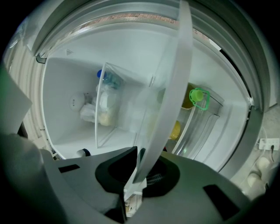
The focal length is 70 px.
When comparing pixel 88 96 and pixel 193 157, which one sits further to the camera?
pixel 88 96

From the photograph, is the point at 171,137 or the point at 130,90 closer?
the point at 171,137

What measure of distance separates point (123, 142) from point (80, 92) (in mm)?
421

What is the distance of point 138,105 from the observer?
0.51 meters

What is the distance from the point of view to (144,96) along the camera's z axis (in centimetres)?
49.1

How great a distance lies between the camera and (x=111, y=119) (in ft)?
1.38

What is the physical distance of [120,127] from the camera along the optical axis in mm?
563

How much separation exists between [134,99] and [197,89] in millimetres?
408

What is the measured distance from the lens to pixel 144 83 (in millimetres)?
435

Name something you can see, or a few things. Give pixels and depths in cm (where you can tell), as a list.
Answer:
- shelf (172, 87): 4.5 cm
- green cap (198, 96): 14.1 cm
- bag (94, 109)
- fridge (65, 87)

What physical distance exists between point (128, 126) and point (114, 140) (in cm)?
18.0

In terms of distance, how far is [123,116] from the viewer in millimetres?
538

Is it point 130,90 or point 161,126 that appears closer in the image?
point 161,126

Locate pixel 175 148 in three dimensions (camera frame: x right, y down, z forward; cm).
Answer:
(15.7, 16.1, 25.7)

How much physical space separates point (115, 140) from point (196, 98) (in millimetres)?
465

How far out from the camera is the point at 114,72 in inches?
11.28

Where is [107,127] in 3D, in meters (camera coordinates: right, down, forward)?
(-0.273, 0.116, 0.520)

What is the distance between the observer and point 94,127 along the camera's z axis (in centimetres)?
46.9
